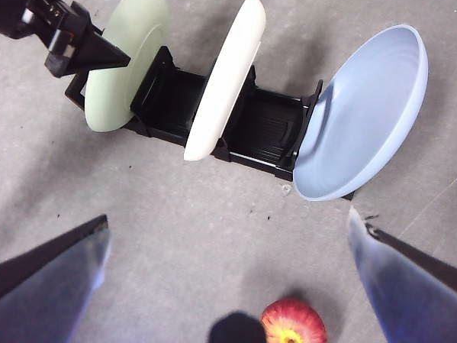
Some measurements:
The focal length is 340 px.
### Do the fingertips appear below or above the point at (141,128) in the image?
below

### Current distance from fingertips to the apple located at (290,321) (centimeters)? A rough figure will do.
7

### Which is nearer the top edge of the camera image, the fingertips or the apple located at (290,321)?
the fingertips

